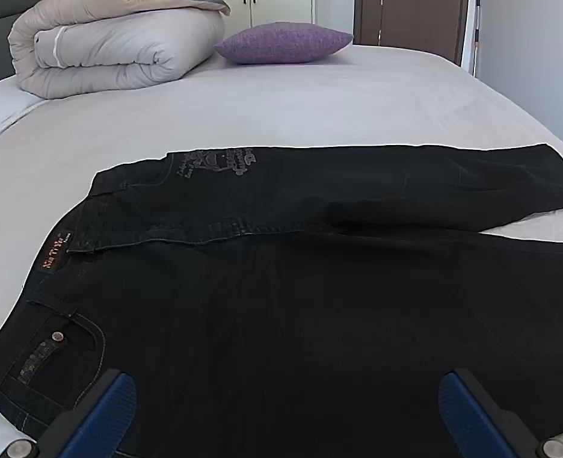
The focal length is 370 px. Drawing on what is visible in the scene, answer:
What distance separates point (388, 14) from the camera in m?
3.00

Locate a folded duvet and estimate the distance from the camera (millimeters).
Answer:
(115,46), 949 millimeters

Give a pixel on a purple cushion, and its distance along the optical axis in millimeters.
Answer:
(285, 43), 1108 millimeters

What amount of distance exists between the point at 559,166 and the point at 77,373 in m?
0.69

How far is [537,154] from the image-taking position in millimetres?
511

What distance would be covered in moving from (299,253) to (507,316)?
0.604ft

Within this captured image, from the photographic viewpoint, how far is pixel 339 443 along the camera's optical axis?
0.599 ft

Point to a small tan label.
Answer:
[53,254]

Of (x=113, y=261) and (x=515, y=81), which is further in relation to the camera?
(x=515, y=81)

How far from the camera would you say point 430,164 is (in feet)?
1.56

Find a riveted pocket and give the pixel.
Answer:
[56, 350]

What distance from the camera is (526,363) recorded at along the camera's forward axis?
21.0 cm

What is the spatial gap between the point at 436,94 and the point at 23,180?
91.9 centimetres

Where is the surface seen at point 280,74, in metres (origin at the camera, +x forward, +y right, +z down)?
(0.990, -0.003, -0.441)

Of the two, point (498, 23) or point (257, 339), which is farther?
point (498, 23)

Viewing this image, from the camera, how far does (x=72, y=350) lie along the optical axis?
23.1 cm

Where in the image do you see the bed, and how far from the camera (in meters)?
(344, 110), 0.690 meters

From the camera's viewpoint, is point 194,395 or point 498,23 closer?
point 194,395

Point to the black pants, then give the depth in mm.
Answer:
[316,302], 272 mm

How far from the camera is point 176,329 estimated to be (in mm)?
252

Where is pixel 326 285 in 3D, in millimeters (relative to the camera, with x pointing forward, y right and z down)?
(286, 36, 44)

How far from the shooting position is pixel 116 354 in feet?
0.76

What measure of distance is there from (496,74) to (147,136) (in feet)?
9.71
